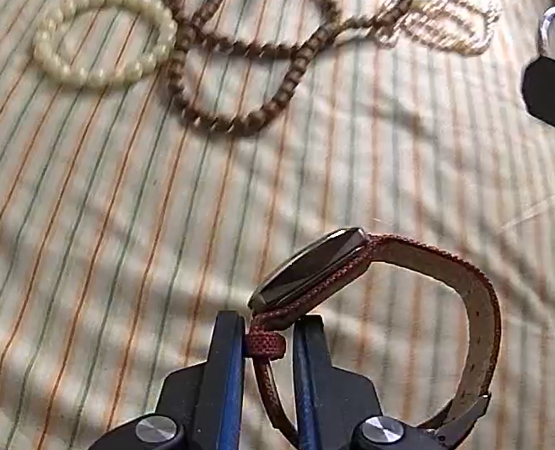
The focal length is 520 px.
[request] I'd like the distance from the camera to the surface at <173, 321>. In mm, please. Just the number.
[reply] 159
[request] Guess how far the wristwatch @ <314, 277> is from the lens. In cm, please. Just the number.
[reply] 11
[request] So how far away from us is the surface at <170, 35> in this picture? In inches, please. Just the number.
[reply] 8
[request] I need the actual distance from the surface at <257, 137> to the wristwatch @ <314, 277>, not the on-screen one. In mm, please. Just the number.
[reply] 95
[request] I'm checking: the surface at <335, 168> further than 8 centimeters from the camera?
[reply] Yes.
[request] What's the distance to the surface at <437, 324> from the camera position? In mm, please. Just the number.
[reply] 174
